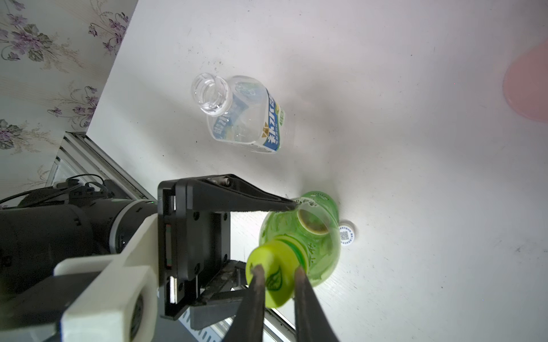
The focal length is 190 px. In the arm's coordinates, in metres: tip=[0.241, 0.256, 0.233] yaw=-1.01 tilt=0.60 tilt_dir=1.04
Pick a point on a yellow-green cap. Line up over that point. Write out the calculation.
Yellow-green cap: at (272, 275)
Going straight down, the gripper lands at: (277, 278)
Gap right in the picture ≈ -0.003 m
Gap up in the picture ≈ 0.002 m
Picture right, in the arm's axes = (cos(yaw), sin(yaw)) = (cos(-1.01), sin(-1.01)) = (0.532, -0.847)
Picture up, in the arm's axes = (-sin(yaw), cos(yaw)) = (0.847, 0.532)
Move = gap right × picture right + gap up × picture up = -0.003 × (0.532, -0.847) + 0.002 × (0.847, 0.532) = (0.000, 0.004) m
Target = tip + move = (0.241, 0.256) + (0.000, 0.004) = (0.241, 0.260) m
Length of the move = √(0.000² + 0.004²) = 0.004 m
Already lined up (within 0.02 m)? 0.004 < 0.02, so yes
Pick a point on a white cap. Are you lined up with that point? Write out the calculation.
White cap: at (345, 235)
Going straight down, the gripper lands at: (277, 278)
Gap right in the picture ≈ 0.039 m
Gap up in the picture ≈ -0.032 m (as if seen from straight overhead; perspective puts the point's pixel above the landing spot)
Picture right, in the arm's axes = (cos(yaw), sin(yaw)) = (cos(-1.01), sin(-1.01)) = (0.532, -0.847)
Picture up, in the arm's axes = (-sin(yaw), cos(yaw)) = (0.847, 0.532)
Move = gap right × picture right + gap up × picture up = 0.039 × (0.532, -0.847) + (-0.032) × (0.847, 0.532) = (-0.006, -0.050) m
Target = tip + move = (0.241, 0.256) + (-0.006, -0.050) = (0.235, 0.206) m
Length of the move = √((-0.006)² + (-0.050)²) = 0.050 m
Lined up (within 0.02 m)? 0.050 ≥ 0.02, so no
